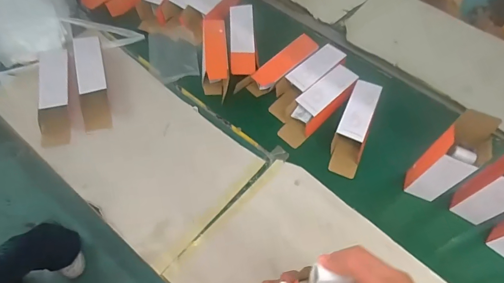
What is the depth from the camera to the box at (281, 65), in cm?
89.5
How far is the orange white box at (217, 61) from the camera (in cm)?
90.7
